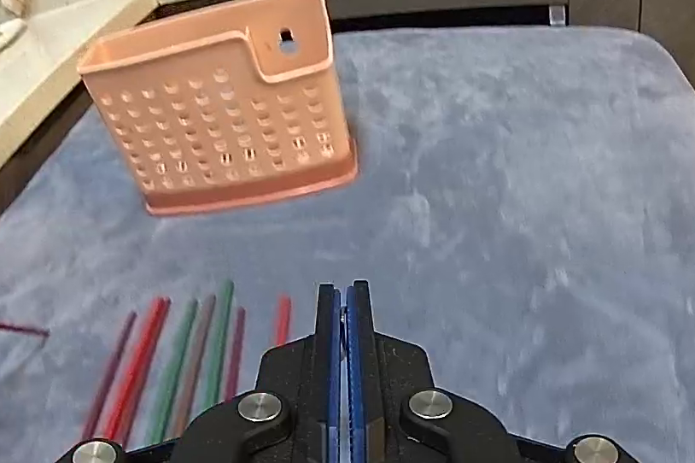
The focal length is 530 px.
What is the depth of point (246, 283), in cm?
36.1
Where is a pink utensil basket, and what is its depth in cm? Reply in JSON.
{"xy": [219, 103], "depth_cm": 36.4}
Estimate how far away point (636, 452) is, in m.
0.216
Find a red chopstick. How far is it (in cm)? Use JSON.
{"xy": [125, 408], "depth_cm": 29.5}
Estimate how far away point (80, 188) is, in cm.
49.3
